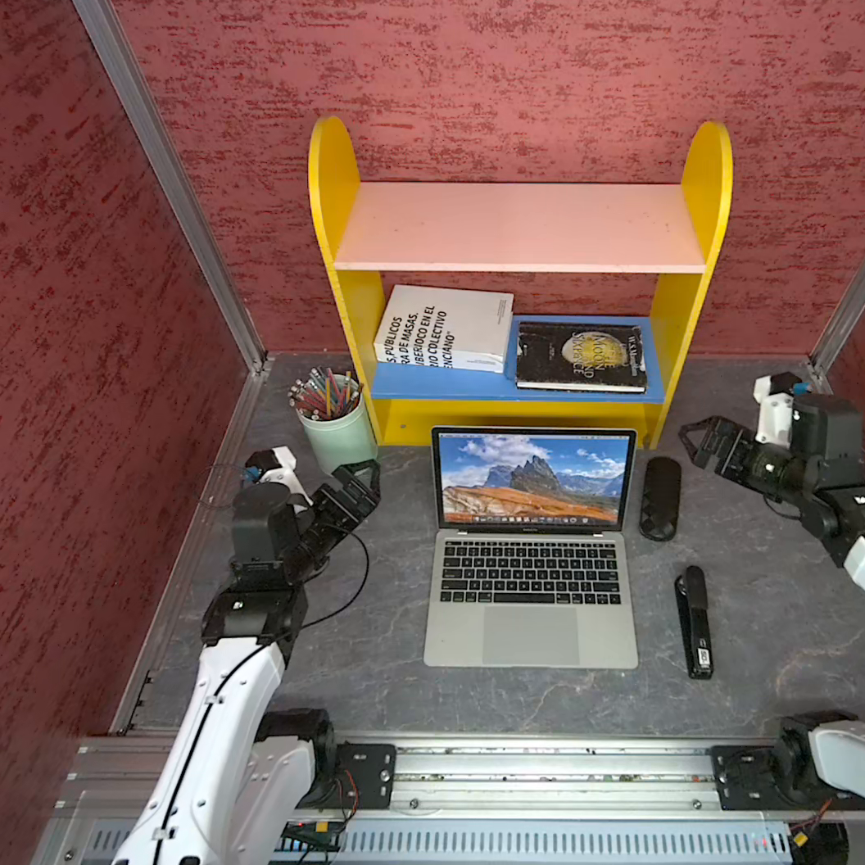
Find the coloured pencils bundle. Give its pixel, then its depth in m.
(325, 394), 0.968 m
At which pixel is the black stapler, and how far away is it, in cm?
(699, 658), 82.1 cm
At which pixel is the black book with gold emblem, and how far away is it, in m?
(581, 358), 1.009 m
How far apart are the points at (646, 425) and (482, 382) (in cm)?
33.0
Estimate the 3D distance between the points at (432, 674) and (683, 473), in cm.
52.6
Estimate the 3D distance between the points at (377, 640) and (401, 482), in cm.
27.7
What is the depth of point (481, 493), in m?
0.93
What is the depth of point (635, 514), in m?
1.00
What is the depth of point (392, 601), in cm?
90.6
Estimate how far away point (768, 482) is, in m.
0.67
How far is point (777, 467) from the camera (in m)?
0.67
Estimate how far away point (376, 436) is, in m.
1.07
